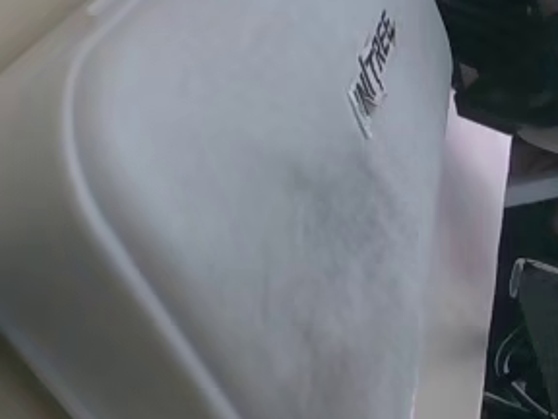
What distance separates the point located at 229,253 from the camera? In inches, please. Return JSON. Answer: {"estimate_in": 3.4}
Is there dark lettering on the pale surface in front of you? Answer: Yes, there is.
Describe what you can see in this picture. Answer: A large, smooth, whitish surface with a raised rounded edge and a dark 'UNITREE' label fills most of the view, with a pale panel and dark, cluttered items including thin cables at the right.
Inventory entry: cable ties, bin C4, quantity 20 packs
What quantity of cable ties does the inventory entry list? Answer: The entry lists 20 packs of cable ties.
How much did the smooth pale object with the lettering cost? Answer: Can't tell from the photo.
